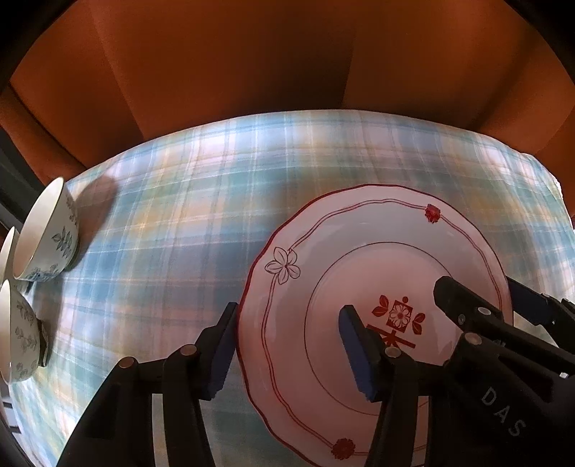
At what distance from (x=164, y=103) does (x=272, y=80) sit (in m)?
0.130

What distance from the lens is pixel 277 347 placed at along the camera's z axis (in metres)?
0.101

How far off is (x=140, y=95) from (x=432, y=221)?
0.320m

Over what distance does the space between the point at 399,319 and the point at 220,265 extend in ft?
0.405

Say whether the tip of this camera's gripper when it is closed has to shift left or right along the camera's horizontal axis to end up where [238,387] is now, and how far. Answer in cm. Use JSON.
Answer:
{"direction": "left", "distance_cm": 3.1}

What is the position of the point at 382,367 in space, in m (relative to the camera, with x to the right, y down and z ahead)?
(0.034, 0.043, 0.068)

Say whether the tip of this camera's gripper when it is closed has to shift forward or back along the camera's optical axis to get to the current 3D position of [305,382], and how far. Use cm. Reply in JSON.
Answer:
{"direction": "back", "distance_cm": 3.0}

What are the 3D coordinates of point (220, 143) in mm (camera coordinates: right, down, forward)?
(-72, -111, 203)

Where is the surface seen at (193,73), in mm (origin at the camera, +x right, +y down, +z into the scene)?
(-102, -187, 162)

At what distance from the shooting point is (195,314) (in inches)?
5.30

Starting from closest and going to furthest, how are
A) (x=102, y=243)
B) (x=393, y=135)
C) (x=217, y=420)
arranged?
(x=217, y=420) → (x=102, y=243) → (x=393, y=135)

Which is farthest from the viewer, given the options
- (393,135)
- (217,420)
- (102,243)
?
(393,135)

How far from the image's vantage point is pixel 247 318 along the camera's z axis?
0.101 m

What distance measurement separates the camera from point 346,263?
133mm

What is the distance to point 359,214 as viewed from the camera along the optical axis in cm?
13.0

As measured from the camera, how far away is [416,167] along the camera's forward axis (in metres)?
0.182

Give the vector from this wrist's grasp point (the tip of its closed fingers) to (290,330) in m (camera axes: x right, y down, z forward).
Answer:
(0.001, 0.007, -0.021)

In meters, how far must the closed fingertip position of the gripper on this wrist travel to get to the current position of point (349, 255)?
0.049

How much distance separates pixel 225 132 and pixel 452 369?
0.851 feet

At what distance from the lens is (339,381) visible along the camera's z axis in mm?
107

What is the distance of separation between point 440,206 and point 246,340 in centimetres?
14.6

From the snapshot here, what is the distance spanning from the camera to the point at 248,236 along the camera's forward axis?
0.158 meters

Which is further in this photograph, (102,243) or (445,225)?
(102,243)

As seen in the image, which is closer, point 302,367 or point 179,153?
point 302,367

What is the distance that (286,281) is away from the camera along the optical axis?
0.378 ft

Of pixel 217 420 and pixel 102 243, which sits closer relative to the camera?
pixel 217 420

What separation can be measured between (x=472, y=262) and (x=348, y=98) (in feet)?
0.660
